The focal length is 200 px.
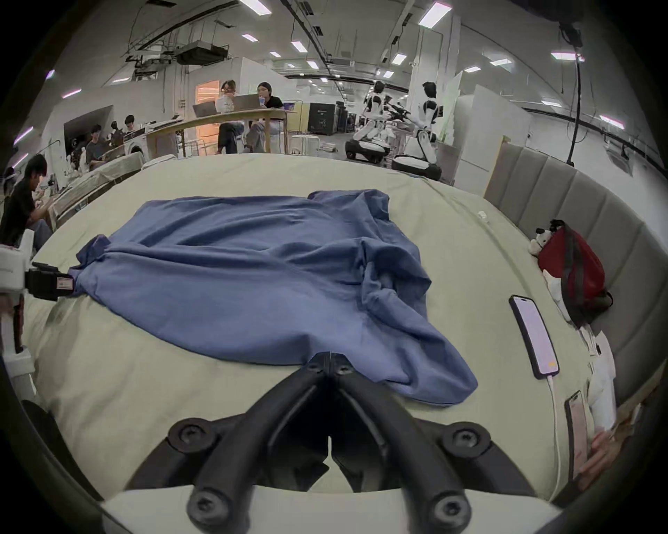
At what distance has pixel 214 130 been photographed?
15.690 ft

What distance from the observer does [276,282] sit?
0.228 metres

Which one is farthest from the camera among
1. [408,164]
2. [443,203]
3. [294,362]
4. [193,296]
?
[408,164]

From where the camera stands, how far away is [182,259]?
0.224 metres

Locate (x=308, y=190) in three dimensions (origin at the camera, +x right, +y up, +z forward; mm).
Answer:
(-65, 195, 476)

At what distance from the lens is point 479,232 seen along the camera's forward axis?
0.439 metres

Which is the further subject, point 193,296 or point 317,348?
point 193,296

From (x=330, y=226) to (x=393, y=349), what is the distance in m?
0.226

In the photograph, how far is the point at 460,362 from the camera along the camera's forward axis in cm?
15.5

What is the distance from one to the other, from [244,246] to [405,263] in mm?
224

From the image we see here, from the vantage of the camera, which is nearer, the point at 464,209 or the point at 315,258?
the point at 315,258

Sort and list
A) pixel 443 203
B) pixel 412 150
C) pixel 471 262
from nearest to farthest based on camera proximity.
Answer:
pixel 471 262
pixel 443 203
pixel 412 150

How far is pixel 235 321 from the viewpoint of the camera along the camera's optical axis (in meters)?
0.181

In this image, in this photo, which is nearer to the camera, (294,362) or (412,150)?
(294,362)

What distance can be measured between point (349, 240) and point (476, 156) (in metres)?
3.073

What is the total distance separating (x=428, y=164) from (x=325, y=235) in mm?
2712

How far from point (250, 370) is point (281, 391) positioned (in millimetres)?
101

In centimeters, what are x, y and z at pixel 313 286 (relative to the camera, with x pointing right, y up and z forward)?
(-2.4, -2.2, 22.8)

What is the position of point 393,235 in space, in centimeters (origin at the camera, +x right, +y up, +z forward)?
(10.1, 5.4, 32.5)

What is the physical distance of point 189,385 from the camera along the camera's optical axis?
4.86 inches

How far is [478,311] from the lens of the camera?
0.233 meters

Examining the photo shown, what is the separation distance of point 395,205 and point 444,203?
23.4cm

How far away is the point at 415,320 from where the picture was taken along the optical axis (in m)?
0.186
